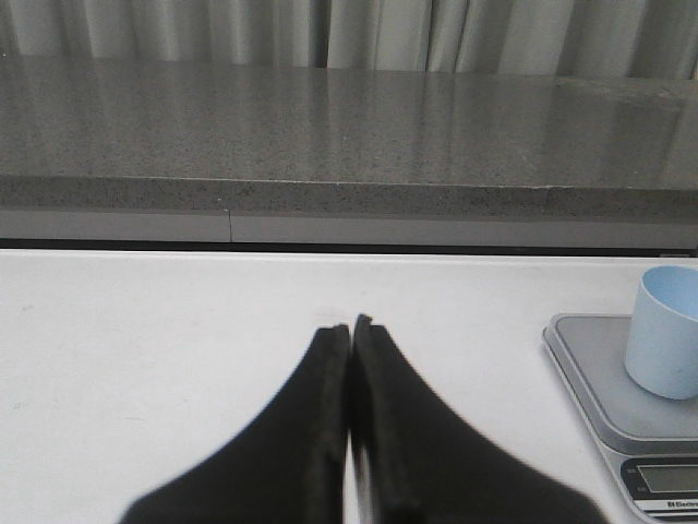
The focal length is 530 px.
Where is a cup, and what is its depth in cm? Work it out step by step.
Pixel: (662, 341)
Endpoints: (661, 266), (661, 395)
Size in pixels = 395 - 266 = 129 px
Actual size ≈ 10.0 cm
Depth = focal length * actual size / size in pixels = 530 * 10.0 / 129 = 41.1 cm
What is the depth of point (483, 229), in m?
0.657
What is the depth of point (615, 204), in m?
0.638
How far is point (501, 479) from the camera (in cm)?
6.4
